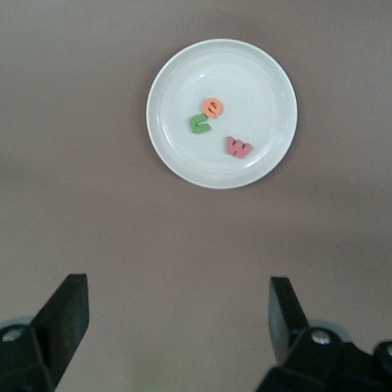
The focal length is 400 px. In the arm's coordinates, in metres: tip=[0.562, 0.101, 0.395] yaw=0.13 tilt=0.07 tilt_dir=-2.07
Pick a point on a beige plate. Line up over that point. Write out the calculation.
Beige plate: at (184, 90)
Where the gripper would land: (207, 142)
Gap right in the image ≈ -0.030 m
Gap up in the image ≈ 0.072 m
Image right, in the arm's axes = (cos(yaw), sin(yaw)) = (cos(0.13), sin(0.13)) = (0.992, 0.130)
Image up, in the arm's axes = (-sin(yaw), cos(yaw)) = (-0.130, 0.992)
Move = gap right × image right + gap up × image up = -0.030 × (0.992, 0.130) + 0.072 × (-0.130, 0.992) = (-0.039, 0.068) m
Target = tip + move = (0.562, 0.101) + (-0.039, 0.068) = (0.523, 0.169) m
Length of the move = √((-0.039)² + 0.068²) = 0.078 m
Lined up to begin with (within 0.02 m)? 0.078 ≥ 0.02, so no
